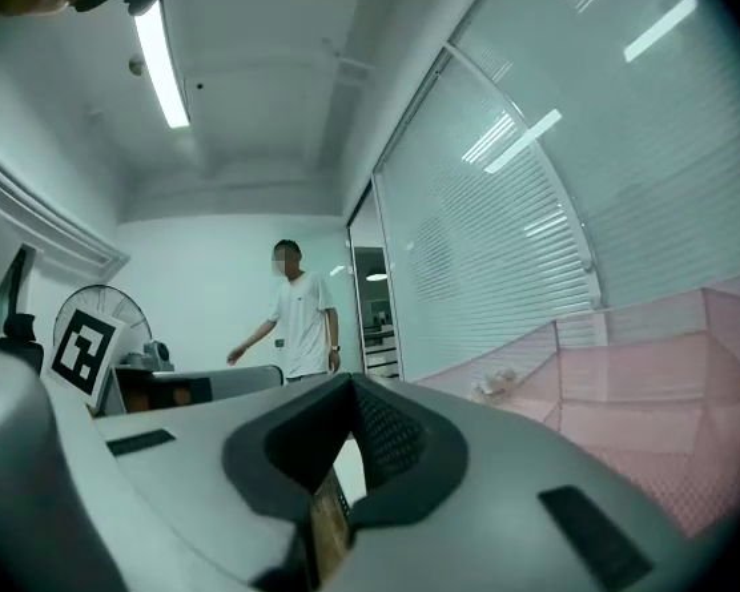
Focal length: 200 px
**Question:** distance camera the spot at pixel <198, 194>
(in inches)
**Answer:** 69.9 in

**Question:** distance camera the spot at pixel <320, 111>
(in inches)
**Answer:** 61.1 in

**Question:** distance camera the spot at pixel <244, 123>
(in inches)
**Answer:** 58.8 in

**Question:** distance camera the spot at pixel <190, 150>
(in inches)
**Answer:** 55.9 in

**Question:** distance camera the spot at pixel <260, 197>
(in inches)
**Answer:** 80.2 in

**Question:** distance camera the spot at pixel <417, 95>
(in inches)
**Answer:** 31.9 in

